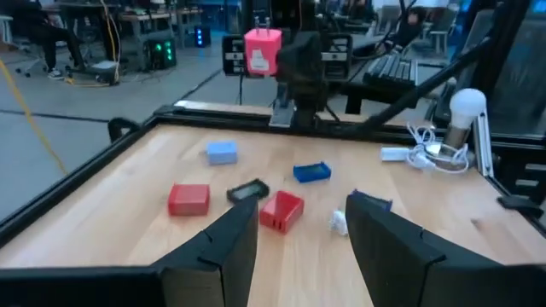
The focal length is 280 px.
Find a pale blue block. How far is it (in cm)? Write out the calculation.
Pixel: (220, 149)
Edge pixels: (207, 153), (236, 151)
Apparent span = √((236 − 207)² + (153 − 151)²) = 29 px
Real span ≈ 5.5 cm
Distance = focal length × real span ÷ apparent span = 280 × 5.5 ÷ 29 = 53.1 cm
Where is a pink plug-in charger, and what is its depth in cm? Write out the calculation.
Pixel: (262, 38)
Edge pixels: (263, 28), (263, 74)
Apparent span = 74 − 28 = 46 px
Real span ≈ 4.8 cm
Distance = focal length × real span ÷ apparent span = 280 × 4.8 ÷ 46 = 29.2 cm
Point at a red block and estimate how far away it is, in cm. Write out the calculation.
Pixel: (281, 212)
Edge pixels: (269, 227), (295, 195)
Apparent span = √((295 − 269)² + (227 − 195)²) = 41 px
Real span ≈ 6.1 cm
Distance = focal length × real span ÷ apparent span = 280 × 6.1 ÷ 41 = 41.7 cm
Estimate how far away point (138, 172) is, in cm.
50.1
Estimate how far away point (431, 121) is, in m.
0.658
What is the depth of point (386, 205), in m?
0.426
